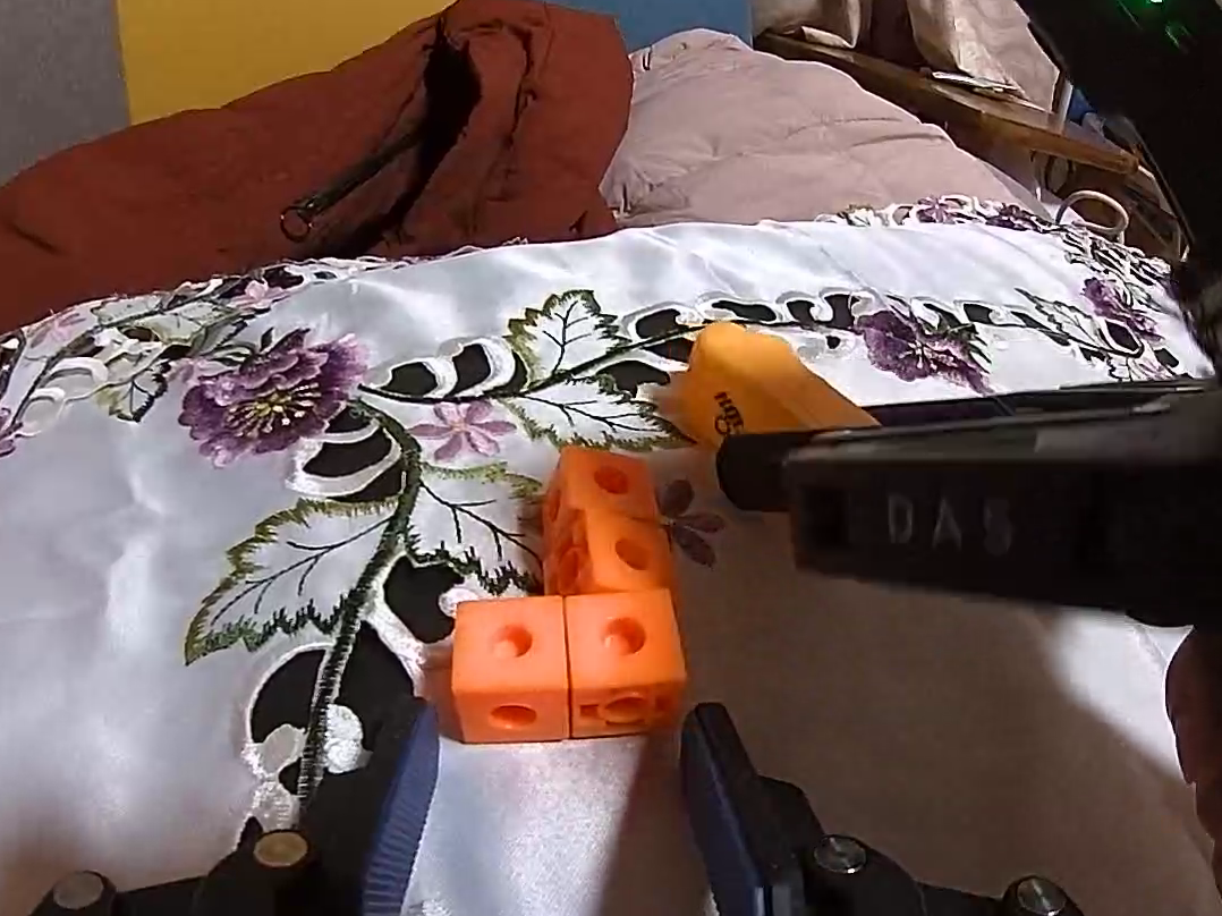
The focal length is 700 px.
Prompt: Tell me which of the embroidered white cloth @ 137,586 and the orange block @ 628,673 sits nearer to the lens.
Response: the orange block

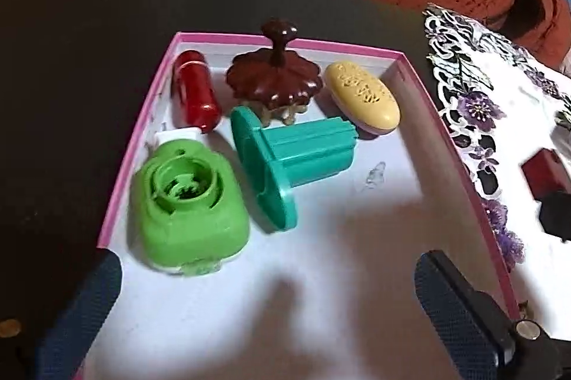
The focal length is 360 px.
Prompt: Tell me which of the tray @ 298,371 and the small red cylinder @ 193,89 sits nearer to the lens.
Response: the tray

